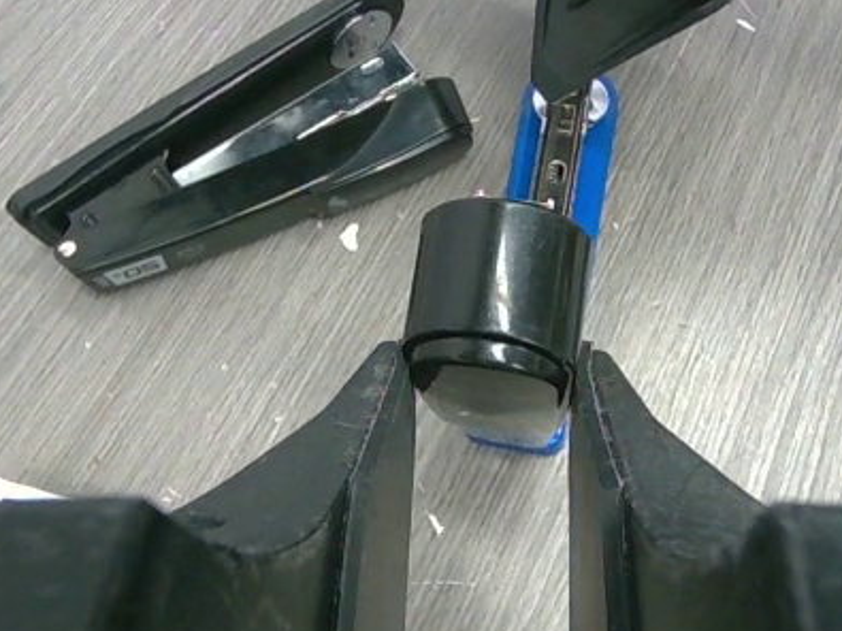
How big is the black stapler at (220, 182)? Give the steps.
True size ≈ 13.6 cm
Endpoints: (70, 272), (412, 67)
Apparent size = √((412 - 70)² + (272 - 67)²) = 399 px
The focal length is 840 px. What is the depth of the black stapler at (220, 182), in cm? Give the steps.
Depth = focal length · true size / apparent size = 840 · 13.6 / 399 = 28.6 cm
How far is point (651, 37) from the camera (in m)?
0.245
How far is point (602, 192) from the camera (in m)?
0.301
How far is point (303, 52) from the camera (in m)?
0.299
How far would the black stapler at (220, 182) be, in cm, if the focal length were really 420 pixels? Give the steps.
Depth = focal length · true size / apparent size = 420 · 13.6 / 399 = 14.3 cm
